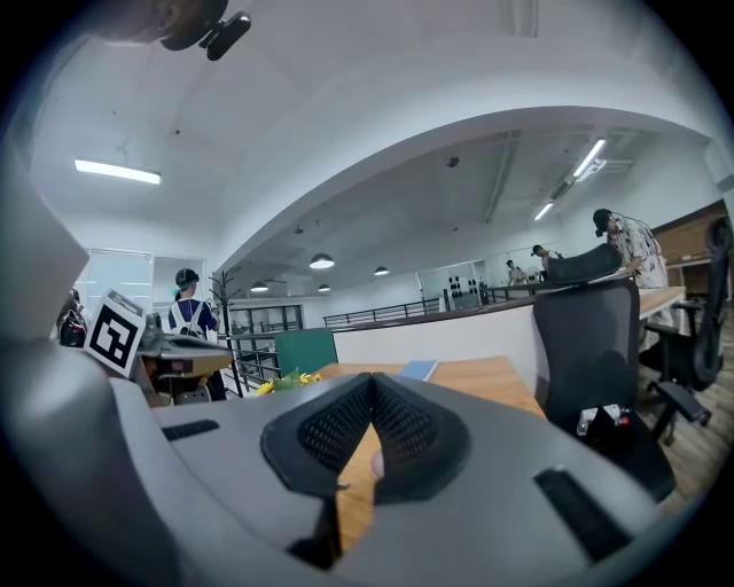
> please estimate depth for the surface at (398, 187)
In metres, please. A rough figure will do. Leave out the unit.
3.1
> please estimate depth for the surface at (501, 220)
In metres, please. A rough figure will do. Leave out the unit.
3.9
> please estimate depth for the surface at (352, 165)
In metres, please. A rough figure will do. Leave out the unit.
1.1
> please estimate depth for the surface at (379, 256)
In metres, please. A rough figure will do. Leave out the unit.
5.2
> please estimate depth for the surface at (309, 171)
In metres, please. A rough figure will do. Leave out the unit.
1.3
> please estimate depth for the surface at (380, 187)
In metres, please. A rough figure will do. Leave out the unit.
3.1
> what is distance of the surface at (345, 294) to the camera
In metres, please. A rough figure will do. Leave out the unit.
5.4
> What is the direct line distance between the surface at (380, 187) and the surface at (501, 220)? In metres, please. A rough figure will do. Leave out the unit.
3.5
